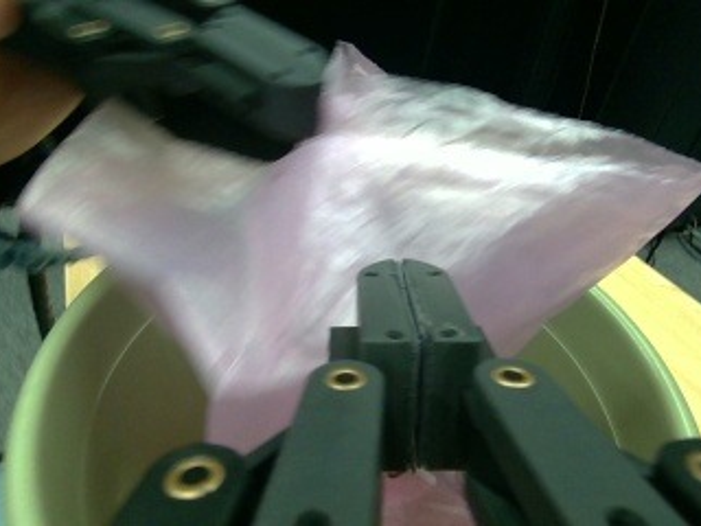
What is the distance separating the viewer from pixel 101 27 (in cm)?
14.2

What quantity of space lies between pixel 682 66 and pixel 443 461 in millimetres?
1649

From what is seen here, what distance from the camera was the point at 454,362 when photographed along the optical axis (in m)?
0.076

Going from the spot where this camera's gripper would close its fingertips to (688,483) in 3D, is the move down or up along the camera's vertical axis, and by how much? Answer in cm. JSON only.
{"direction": "down", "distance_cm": 1.7}

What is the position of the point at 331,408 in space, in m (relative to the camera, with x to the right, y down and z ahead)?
(-0.002, 0.019, 0.062)

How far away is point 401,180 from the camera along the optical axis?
0.127 m

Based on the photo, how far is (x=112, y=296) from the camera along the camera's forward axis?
183mm

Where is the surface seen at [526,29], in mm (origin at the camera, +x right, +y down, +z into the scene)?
(556, -735, 1484)

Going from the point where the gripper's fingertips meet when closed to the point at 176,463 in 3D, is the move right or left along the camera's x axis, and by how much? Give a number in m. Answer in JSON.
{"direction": "left", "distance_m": 0.030}

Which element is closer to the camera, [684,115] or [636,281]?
[636,281]

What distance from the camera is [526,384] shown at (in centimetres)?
6.6

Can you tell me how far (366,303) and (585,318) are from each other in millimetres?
148

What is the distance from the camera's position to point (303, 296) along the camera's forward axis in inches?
4.94

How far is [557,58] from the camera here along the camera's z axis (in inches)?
58.44

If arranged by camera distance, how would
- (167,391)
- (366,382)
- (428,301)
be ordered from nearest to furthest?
(366,382) < (428,301) < (167,391)

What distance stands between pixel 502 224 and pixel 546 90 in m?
1.657

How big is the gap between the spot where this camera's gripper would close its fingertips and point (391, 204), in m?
0.025

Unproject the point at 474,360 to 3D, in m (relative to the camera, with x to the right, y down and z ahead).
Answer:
(0.020, 0.016, 0.076)

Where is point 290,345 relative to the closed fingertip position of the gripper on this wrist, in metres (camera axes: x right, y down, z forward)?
(-0.026, 0.015, 0.012)

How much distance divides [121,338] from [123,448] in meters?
0.042

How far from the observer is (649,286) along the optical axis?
1.694ft

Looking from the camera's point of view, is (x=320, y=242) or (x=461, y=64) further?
(x=461, y=64)

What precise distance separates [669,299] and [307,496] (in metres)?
0.571

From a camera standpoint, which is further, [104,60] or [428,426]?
[104,60]

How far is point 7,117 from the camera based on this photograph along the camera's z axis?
0.201 meters

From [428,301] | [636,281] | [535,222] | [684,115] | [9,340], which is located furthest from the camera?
[684,115]
